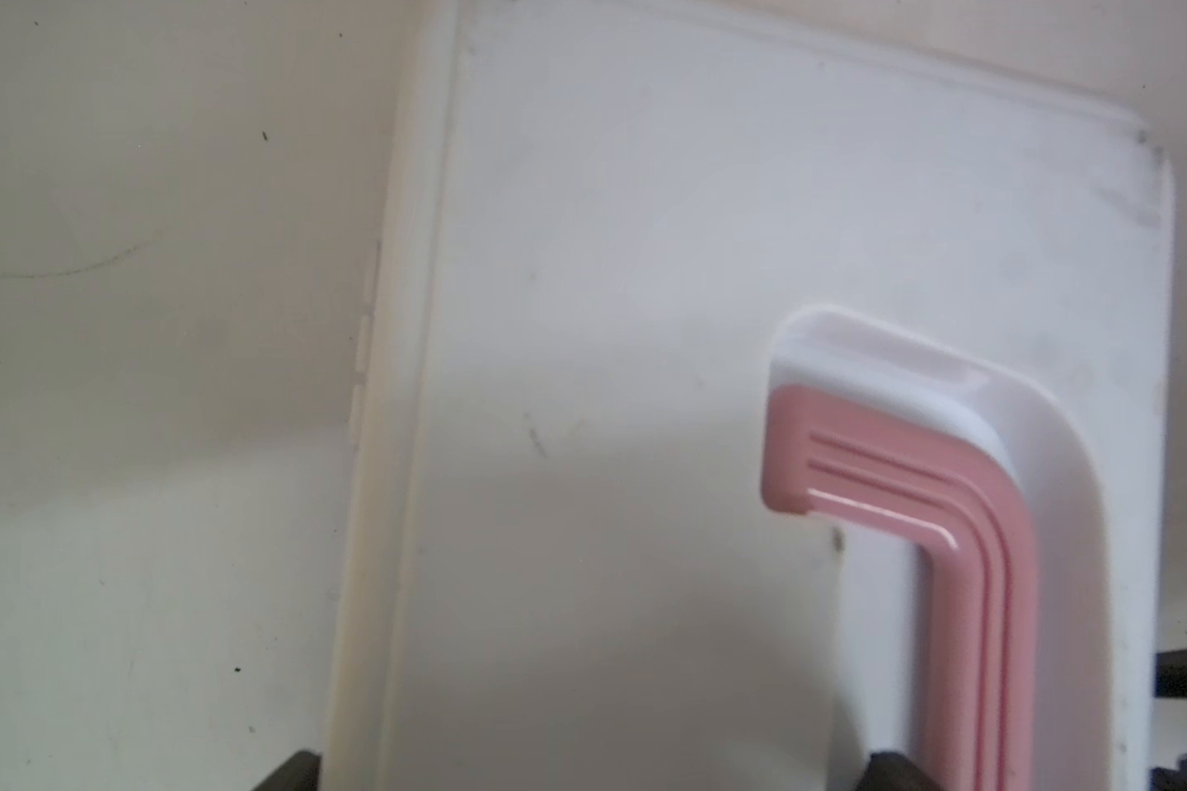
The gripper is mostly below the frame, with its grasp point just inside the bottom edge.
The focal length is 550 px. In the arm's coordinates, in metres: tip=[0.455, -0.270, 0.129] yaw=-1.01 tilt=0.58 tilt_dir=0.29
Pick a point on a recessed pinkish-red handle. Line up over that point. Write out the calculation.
Recessed pinkish-red handle: at (861, 465)
Spot straight below the gripper: (594, 788)
Gap right in the picture: about 0.040 m
Gap up in the picture: about 0.050 m
Picture right, in the arm's axes = (cos(yaw), sin(yaw)) = (cos(-1.01), sin(-1.01)) = (0.532, -0.847)
Picture up, in the arm's axes = (-sin(yaw), cos(yaw)) = (0.847, 0.532)
Move = gap right * picture right + gap up * picture up = 0.040 * (0.532, -0.847) + 0.050 * (0.847, 0.532) = (0.064, -0.007) m
New position = tip + move = (0.455, -0.270) + (0.064, -0.007) = (0.519, -0.277) m
Length of the move = sqrt(0.064^2 + (-0.007)^2) = 0.064 m
Lined up before the move (within 0.02 m)? 0.064 >= 0.02, so no
